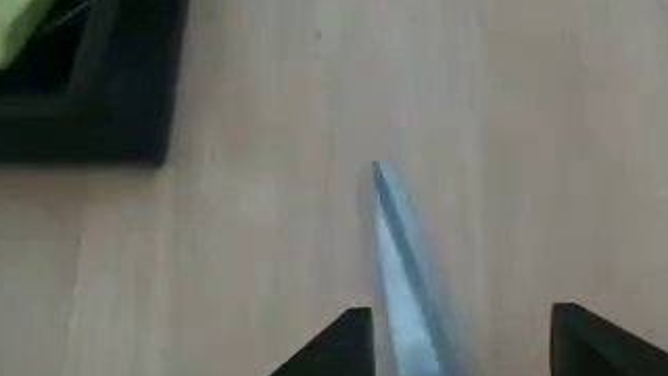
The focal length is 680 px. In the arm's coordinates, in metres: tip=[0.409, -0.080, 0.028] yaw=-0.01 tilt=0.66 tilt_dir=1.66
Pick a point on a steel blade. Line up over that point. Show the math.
Steel blade: at (416, 316)
Going straight down, the gripper lands at: (455, 348)
Gap right in the image ≈ -0.008 m
Gap up in the image ≈ 0.006 m
Image right, in the arm's axes = (cos(yaw), sin(yaw)) = (cos(-0.01), sin(-0.01)) = (1.000, -0.010)
Image up, in the arm's axes = (-sin(yaw), cos(yaw)) = (0.010, 1.000)
Move = gap right * image right + gap up * image up = -0.008 * (1.000, -0.010) + 0.006 * (0.010, 1.000) = (-0.008, 0.006) m
New position = tip + move = (0.409, -0.080) + (-0.008, 0.006) = (0.401, -0.074) m
Length of the move = sqrt((-0.008)^2 + 0.006^2) = 0.010 m
Lined up already (within 0.02 m)? 0.010 < 0.02, so yes
